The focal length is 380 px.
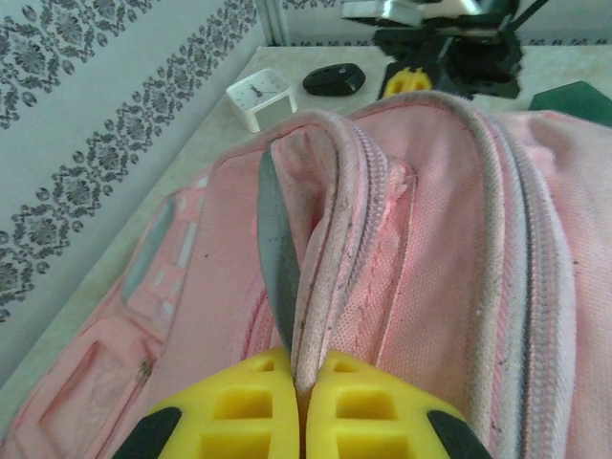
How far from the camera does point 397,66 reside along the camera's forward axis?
28.4 cm

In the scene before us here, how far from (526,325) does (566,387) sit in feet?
0.045

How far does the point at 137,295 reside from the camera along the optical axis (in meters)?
0.348

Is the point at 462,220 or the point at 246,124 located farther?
the point at 246,124

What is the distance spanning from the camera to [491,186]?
9.4cm

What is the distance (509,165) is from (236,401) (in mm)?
86

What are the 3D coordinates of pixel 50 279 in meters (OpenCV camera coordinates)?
(-0.285, 0.054, 0.426)

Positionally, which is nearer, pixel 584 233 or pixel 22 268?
pixel 584 233

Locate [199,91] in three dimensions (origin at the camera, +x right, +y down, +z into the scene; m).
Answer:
(-0.163, -0.229, 0.608)

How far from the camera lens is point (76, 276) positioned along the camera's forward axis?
0.453 meters

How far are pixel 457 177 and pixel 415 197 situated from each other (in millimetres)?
12

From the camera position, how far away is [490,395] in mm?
75

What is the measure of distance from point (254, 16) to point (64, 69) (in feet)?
1.396

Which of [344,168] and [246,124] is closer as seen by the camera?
[344,168]

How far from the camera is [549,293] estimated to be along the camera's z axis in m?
0.082

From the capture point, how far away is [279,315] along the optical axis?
0.295 feet

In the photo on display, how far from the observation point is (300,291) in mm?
78

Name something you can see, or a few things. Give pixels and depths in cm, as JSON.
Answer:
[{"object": "small white clock", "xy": [260, 99], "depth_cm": 55.0}, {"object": "student bag", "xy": [449, 220], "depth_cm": 9.9}, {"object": "table", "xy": [215, 139], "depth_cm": 57.4}]
